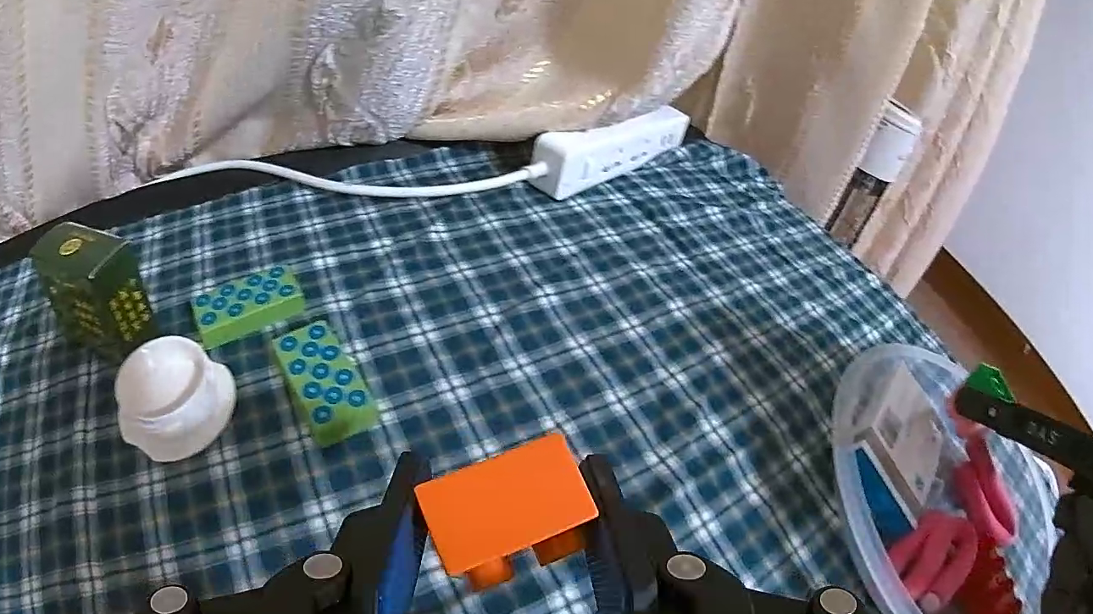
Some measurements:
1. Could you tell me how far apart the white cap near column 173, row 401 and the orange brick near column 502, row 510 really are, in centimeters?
A straight line from the white cap near column 173, row 401 to the orange brick near column 502, row 510 would be 17.8 centimeters long.
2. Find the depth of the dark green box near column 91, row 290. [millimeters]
The depth of the dark green box near column 91, row 290 is 187 millimeters.
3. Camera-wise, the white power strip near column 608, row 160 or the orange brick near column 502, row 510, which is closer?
Comparing the white power strip near column 608, row 160 with the orange brick near column 502, row 510, the nearer to the camera is the orange brick.
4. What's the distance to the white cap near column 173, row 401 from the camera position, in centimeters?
The distance between the lens and the white cap near column 173, row 401 is 19.7 centimeters.
